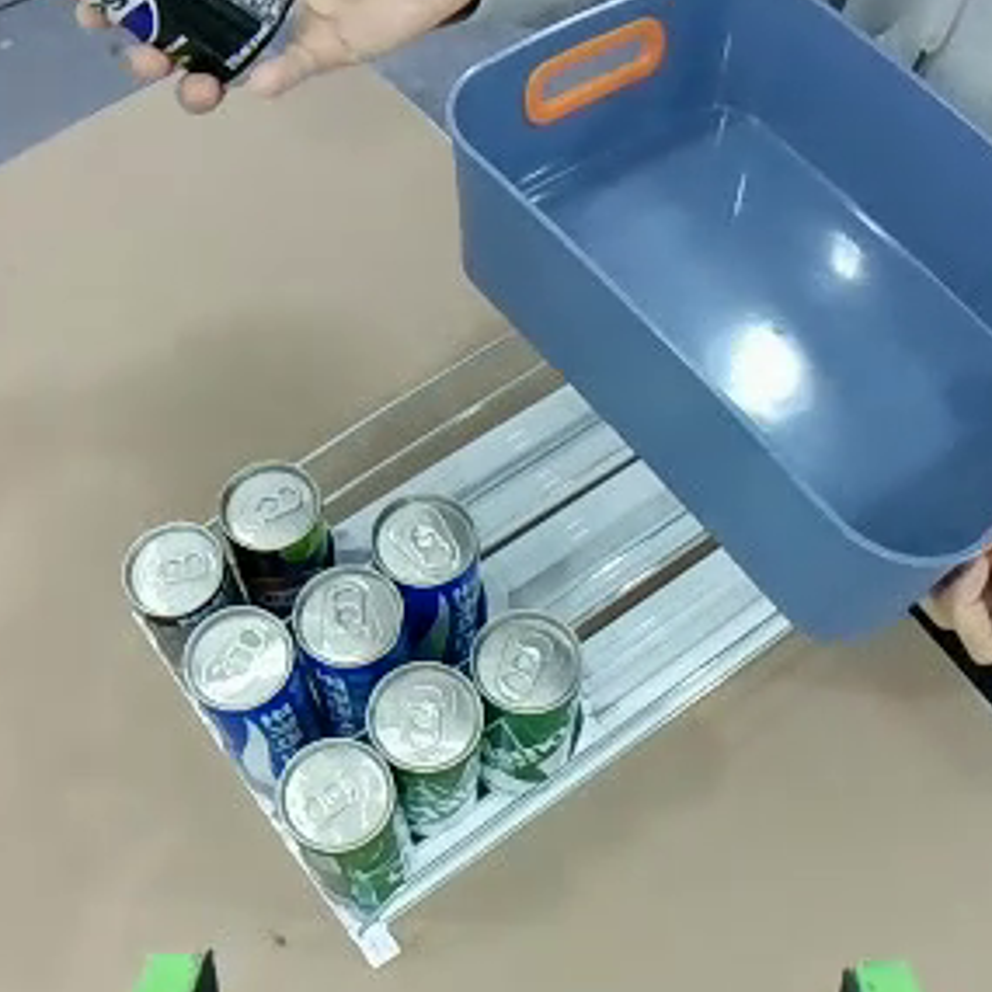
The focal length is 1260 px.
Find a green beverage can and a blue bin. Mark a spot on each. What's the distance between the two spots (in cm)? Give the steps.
Green beverage can: pixel (527, 663), depth ≈ 56.7 cm
Blue bin: pixel (774, 255), depth ≈ 56.1 cm
Difference in the image plane ≈ 22.4 cm
Depth difference = 56.7 - 56.1 = 0.6 cm
Total distance = sqrt(difference in the image plane^2 + depth difference^2) = sqrt(22.4^2 + 0.6^2) = 22.4 cm
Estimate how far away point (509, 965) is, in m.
0.650
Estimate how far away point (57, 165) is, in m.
0.873
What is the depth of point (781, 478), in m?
0.438
